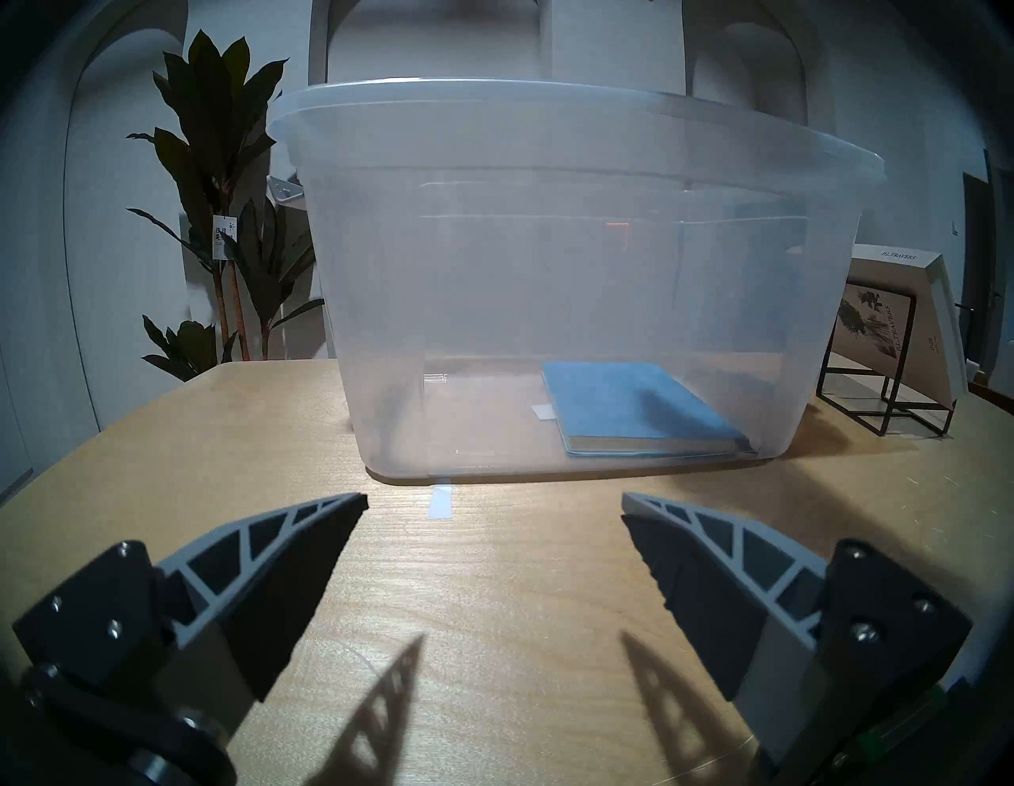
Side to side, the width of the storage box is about 0.23 m.
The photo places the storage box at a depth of 0.20 m.
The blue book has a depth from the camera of 0.25 m.
